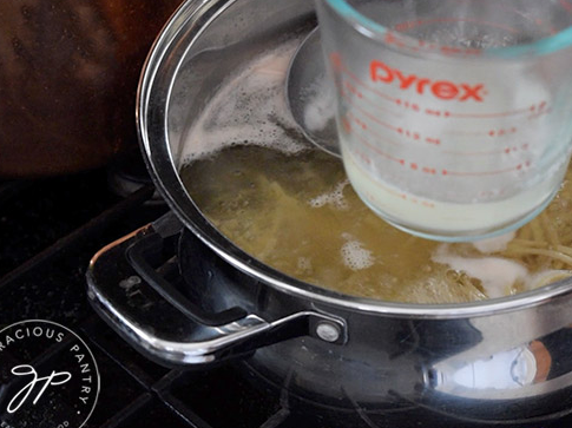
camera to the pot handle at column 173, row 314 distance pls Answer: 716 mm
Estimate how far from the lens the point at column 53, row 136 is. Answer: 894 mm
Estimate the distance that separates the point at column 53, row 136 and the pot handle at column 173, row 314. Answer: 223 mm
how far away is the point at column 313, row 264 from the camera in this shot Answer: 763 mm
Please tell me the depth of the point at column 227, row 146 as seen from the camera. Answer: 825 mm
distance camera the point at column 308, row 73 Answer: 859 mm
